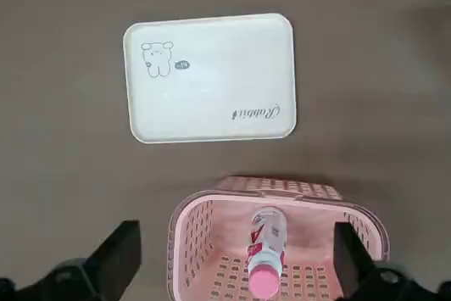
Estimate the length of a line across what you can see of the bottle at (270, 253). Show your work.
Actual span ≈ 5.2 cm
Edge pixels: (247, 250), (284, 255)
Span in the image = √((284 − 247)² + (255 − 250)²) = 37 px
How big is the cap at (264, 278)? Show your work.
Actual span ≈ 4.2 cm
Edge pixels: (264, 264), (264, 298)
Span in the image = 298 − 264 = 34 px
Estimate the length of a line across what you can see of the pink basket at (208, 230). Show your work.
Actual span ≈ 30.0 cm
Edge pixels: (168, 248), (388, 248)
Span in the image = 388 − 168 = 220 px
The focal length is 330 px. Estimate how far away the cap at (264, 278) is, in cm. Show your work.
Distance = focal length × actual span / span in the image = 330 × 4.2 / 34 = 40.8 cm
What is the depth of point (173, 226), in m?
0.46
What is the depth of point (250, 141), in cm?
61.1
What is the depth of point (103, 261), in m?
0.11
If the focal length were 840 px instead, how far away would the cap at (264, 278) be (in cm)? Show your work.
Distance = focal length × actual span / span in the image = 840 × 4.2 / 34 = 103.8 cm
